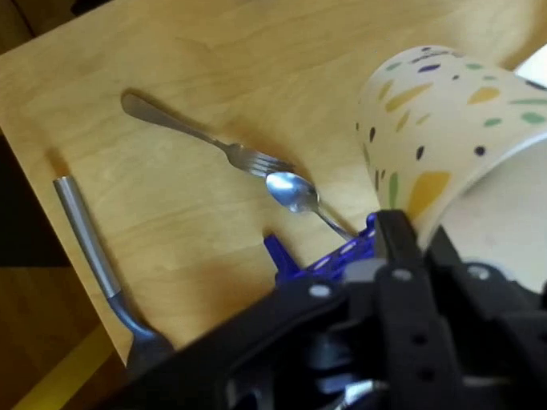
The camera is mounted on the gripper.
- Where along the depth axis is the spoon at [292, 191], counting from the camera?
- 25.4in
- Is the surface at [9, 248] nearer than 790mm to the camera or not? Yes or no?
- no
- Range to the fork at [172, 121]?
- 26.1in
